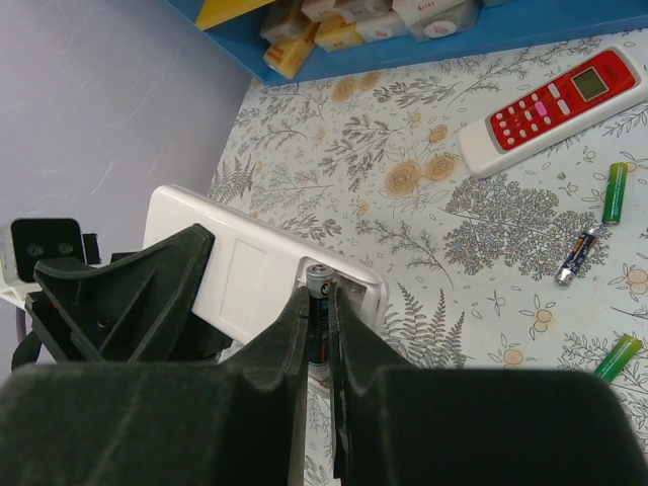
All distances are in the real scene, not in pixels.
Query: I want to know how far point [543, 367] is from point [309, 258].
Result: around 21.0 cm
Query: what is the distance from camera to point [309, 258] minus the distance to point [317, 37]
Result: around -36.4 cm
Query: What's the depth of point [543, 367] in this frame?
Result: around 27.0 cm
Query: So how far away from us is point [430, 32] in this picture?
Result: around 41.1 cm
